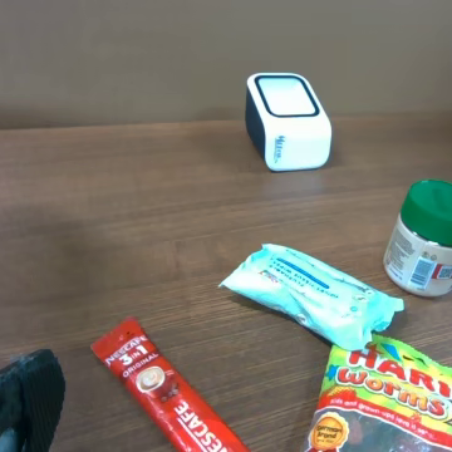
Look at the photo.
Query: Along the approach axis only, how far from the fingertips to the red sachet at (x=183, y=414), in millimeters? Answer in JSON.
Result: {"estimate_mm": 97}
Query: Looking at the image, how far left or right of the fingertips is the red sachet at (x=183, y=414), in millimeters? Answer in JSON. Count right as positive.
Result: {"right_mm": -52}
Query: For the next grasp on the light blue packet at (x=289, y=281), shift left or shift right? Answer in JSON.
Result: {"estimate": "right"}
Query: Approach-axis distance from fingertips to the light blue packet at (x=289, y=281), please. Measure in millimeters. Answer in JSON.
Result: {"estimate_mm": 199}
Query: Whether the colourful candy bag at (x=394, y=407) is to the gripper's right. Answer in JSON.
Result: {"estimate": true}
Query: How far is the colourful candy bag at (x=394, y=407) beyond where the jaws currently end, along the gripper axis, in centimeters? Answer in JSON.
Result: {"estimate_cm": 10}
